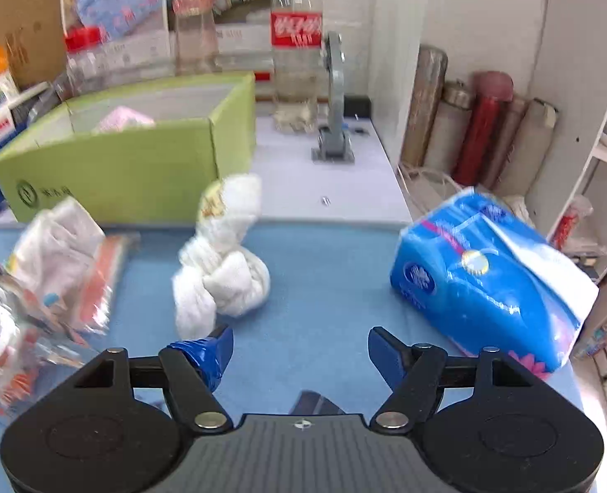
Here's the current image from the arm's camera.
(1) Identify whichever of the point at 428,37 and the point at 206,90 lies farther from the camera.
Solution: point at 428,37
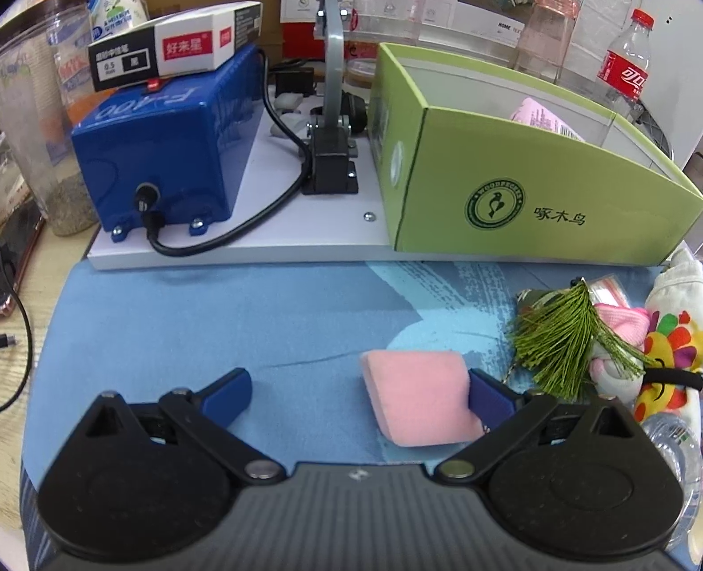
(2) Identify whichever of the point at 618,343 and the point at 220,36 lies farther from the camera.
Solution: point at 220,36
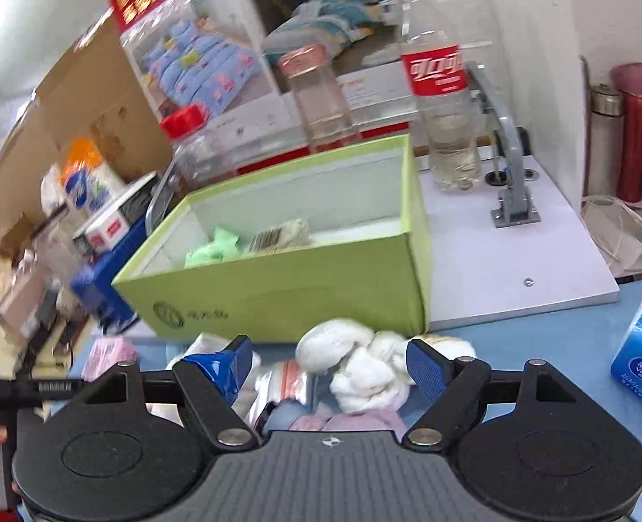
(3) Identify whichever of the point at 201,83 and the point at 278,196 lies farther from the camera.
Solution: point at 201,83
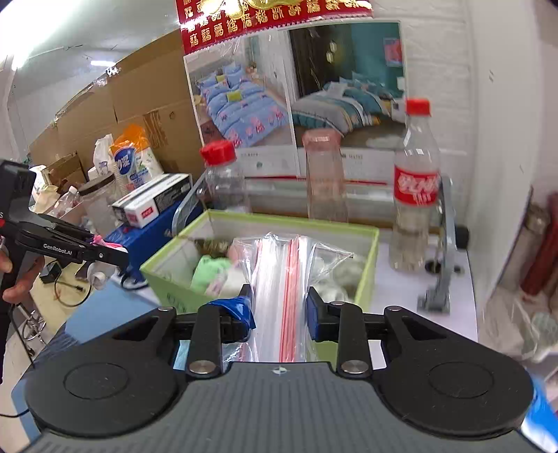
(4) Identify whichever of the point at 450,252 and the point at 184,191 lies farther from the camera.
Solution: point at 184,191
